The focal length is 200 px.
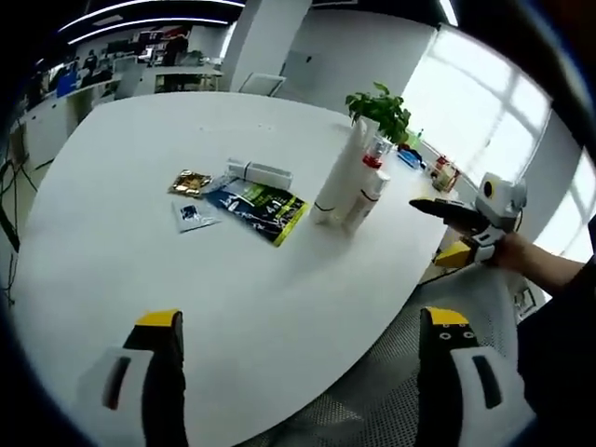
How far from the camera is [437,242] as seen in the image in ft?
1.55

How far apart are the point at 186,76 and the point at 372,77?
269.5cm

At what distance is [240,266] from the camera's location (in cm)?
22.9

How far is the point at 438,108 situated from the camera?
162.8cm

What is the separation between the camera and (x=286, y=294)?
225 millimetres

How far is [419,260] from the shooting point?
37.7cm

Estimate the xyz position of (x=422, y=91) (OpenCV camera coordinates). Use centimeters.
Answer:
(149.0, -163.4, 168.0)

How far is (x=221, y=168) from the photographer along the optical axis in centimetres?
35.0

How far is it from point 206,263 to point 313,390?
190mm

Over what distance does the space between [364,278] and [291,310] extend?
13.2 cm

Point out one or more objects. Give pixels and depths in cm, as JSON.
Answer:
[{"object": "shiny gold sachet", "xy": [189, 182], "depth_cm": 28.8}, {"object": "leafy green plant", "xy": [379, 110], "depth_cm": 78.6}]

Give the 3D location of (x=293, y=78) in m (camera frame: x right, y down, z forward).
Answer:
(-0.146, -2.605, 2.837)

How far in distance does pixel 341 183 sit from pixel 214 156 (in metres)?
0.27

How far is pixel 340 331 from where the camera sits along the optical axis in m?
0.21

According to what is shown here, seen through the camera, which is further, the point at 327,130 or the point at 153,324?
the point at 327,130

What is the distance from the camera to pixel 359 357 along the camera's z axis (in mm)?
192

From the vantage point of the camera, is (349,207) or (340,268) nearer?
(340,268)

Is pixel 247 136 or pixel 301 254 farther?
pixel 247 136
